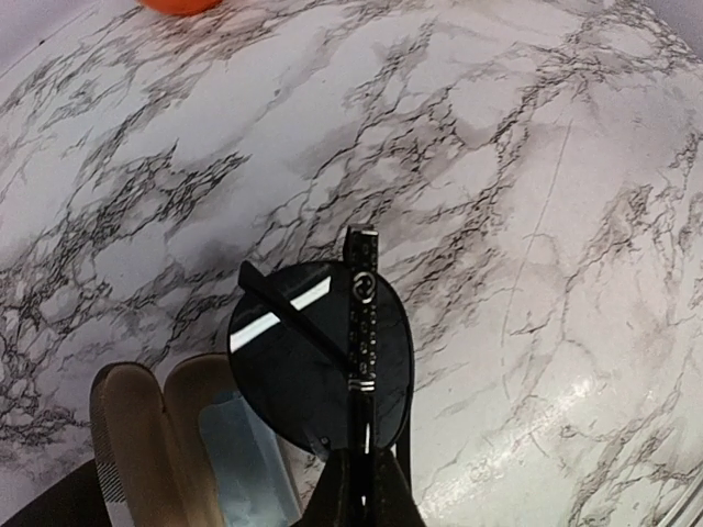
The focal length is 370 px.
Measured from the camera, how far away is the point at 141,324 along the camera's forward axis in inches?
7.72

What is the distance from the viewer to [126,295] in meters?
0.200

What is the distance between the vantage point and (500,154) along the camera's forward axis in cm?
22.9

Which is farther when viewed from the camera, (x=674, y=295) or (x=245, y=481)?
(x=674, y=295)

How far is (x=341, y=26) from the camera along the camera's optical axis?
25.6 centimetres

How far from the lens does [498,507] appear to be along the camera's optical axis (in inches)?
6.91

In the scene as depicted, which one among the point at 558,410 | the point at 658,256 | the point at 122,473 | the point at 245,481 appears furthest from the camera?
the point at 658,256

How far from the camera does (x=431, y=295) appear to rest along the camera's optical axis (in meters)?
0.205

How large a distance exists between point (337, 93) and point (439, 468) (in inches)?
9.64

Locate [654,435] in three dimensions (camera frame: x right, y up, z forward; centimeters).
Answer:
(20.6, -11.4, 18.4)

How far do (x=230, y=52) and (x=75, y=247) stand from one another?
18.8 cm

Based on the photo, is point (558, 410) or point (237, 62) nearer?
point (558, 410)

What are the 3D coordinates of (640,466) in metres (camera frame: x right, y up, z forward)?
(0.194, -0.133, 0.179)

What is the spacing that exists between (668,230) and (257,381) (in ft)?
1.002

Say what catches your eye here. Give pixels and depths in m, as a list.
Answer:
- sunglasses (312,374): 0.103 m

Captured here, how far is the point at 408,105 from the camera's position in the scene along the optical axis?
236mm

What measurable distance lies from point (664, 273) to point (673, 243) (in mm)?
32

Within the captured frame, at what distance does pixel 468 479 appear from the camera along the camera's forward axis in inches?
7.10
